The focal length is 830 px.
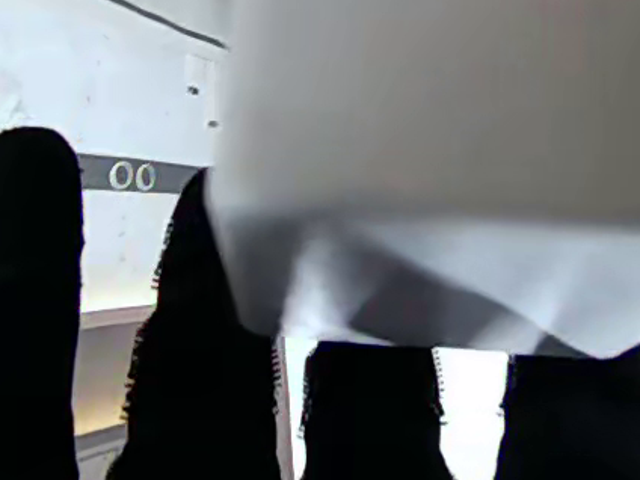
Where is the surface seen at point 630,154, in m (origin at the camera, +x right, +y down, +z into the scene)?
(0.028, -0.008, 0.071)

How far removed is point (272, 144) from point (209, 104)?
90.8 cm

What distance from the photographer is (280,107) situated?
0.077 metres

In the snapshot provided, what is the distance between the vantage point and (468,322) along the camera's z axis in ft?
0.325

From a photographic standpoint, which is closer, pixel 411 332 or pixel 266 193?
pixel 266 193

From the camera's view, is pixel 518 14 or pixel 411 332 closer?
pixel 518 14

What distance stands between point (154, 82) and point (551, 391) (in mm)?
817

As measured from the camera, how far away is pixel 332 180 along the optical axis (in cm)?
7.5

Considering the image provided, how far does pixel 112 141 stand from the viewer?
33.05 inches

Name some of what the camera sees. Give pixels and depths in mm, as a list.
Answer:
- white lid (492, 166): 74 mm

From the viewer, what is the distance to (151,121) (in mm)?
885

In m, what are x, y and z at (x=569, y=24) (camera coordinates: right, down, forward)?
(0.024, -0.020, 0.074)

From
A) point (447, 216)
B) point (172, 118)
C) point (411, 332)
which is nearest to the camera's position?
point (447, 216)

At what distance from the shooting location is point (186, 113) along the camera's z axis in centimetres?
93.2

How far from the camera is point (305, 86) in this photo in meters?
0.077

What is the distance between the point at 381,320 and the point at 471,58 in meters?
0.038

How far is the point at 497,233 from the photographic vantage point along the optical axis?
7.4cm
